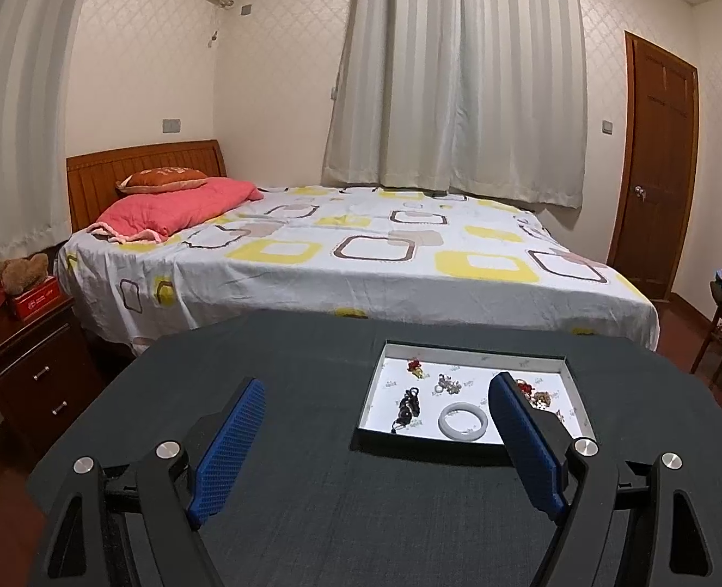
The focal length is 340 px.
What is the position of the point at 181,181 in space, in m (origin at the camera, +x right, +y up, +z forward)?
(-0.826, 0.506, 1.304)

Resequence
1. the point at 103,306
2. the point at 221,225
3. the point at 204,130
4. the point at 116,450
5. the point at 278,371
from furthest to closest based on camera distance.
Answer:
the point at 204,130, the point at 221,225, the point at 103,306, the point at 278,371, the point at 116,450

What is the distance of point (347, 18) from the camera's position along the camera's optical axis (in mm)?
1629

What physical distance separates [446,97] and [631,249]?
1705mm

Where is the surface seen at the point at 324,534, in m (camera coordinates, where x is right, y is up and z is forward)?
(-0.041, -0.250, 0.280)

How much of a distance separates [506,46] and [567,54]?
42.4cm

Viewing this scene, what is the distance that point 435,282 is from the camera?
73.2 cm

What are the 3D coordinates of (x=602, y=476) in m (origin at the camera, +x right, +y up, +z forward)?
(0.059, -0.045, 0.057)

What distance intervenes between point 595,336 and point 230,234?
3.737 feet

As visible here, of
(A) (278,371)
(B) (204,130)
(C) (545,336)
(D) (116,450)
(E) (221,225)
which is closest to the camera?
(D) (116,450)

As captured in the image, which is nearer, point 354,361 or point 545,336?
point 354,361

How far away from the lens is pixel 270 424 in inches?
16.87

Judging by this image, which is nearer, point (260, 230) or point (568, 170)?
point (260, 230)

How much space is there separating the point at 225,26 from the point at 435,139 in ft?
5.858

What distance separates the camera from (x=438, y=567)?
9.43 inches

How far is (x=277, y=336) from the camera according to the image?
647 mm

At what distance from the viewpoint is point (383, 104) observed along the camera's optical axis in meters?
1.789

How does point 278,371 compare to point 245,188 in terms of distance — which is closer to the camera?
point 278,371

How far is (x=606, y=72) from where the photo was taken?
1397 millimetres

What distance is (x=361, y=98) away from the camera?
178.1 centimetres

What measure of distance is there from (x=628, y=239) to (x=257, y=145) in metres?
2.724

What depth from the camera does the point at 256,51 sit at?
1787 mm

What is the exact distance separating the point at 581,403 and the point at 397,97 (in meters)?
1.868
